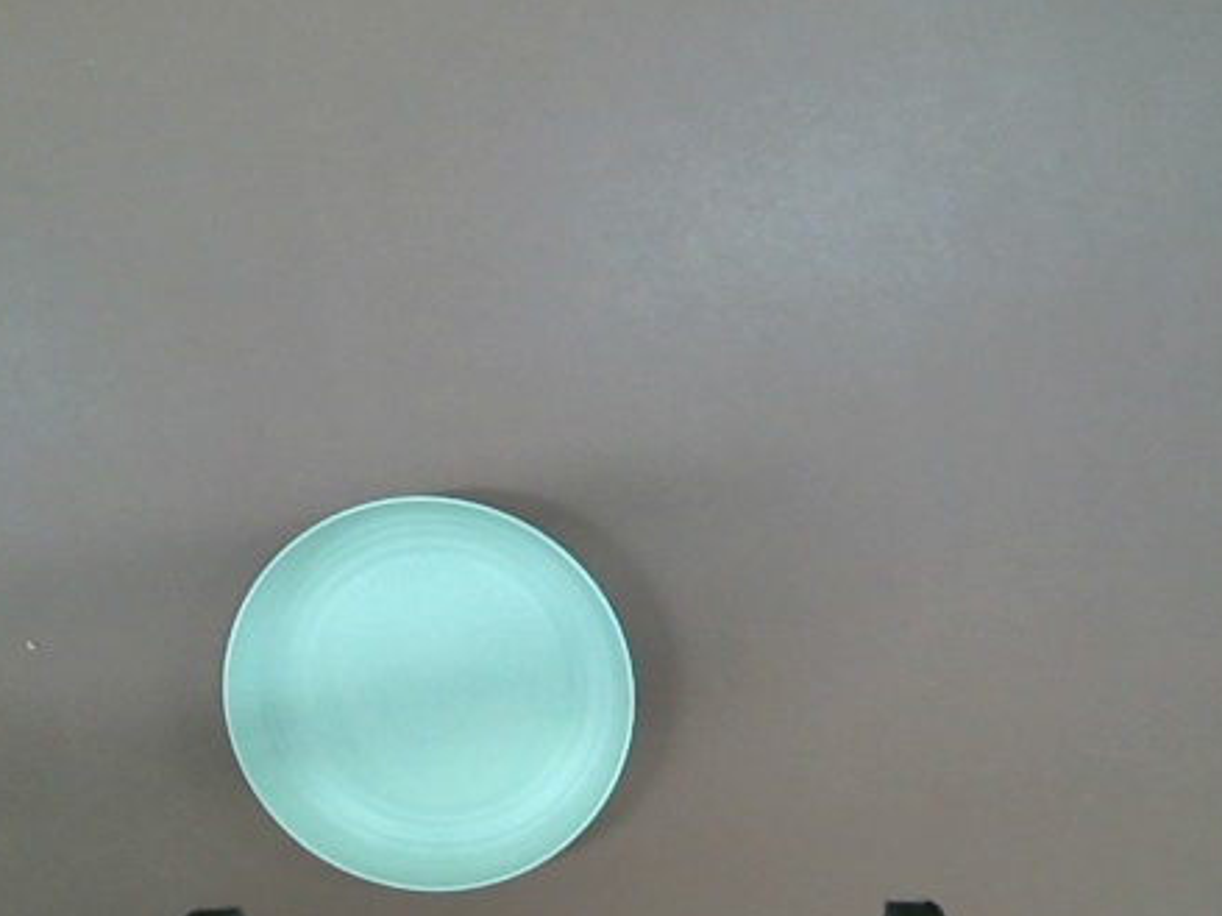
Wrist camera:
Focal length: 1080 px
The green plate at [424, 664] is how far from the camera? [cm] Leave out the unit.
60.3
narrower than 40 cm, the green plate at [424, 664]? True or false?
true
